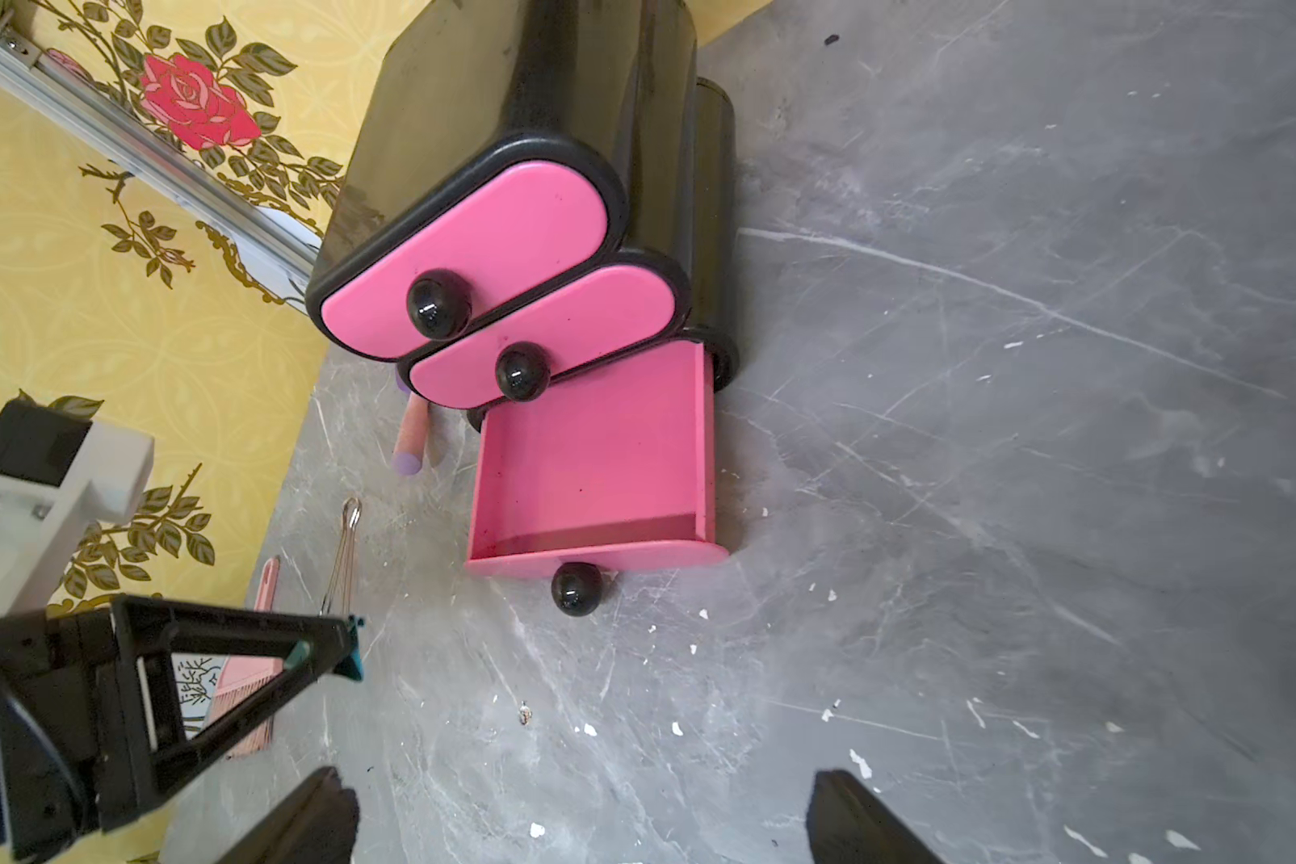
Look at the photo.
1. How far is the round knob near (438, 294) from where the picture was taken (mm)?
253 mm
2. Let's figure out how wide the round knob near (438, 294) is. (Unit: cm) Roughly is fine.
3 cm
